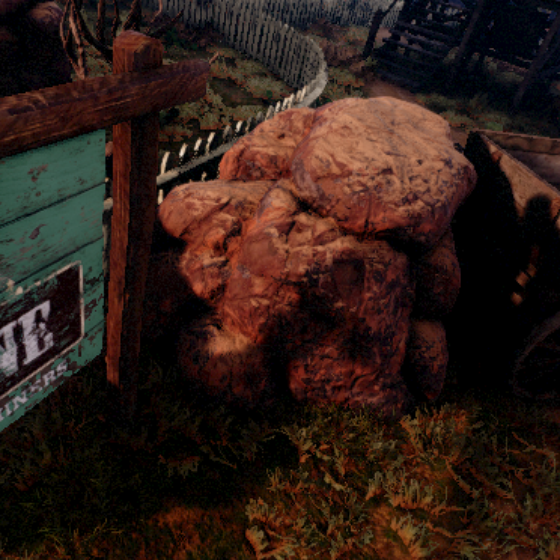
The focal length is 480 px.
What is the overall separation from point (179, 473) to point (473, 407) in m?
2.34

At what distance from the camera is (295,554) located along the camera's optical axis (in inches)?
110

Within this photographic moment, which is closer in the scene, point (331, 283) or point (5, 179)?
point (5, 179)

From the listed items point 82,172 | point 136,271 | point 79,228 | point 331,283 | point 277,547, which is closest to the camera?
point 82,172

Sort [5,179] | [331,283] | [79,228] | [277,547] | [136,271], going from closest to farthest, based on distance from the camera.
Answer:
[5,179]
[79,228]
[136,271]
[277,547]
[331,283]

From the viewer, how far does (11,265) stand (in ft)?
4.97

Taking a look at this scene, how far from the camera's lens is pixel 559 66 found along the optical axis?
41.8 ft

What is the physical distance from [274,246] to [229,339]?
739 mm

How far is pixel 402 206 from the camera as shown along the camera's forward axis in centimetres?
325

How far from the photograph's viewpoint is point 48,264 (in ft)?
5.48

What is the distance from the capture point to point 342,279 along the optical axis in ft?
10.4

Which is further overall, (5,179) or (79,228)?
(79,228)

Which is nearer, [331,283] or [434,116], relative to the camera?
[331,283]

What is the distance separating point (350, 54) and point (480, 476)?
1053cm

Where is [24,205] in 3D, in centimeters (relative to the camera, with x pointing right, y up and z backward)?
(-81, 24, -145)

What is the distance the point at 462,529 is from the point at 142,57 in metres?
3.22

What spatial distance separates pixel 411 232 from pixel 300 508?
1898mm

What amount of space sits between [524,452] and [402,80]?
10.0 metres

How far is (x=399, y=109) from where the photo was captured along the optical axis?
4.02 m

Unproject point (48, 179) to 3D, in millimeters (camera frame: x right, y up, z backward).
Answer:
(-752, 326, -1497)

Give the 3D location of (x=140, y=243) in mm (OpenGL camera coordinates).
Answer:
(-665, 177, -2224)

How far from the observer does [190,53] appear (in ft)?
34.5

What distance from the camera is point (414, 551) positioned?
115 inches
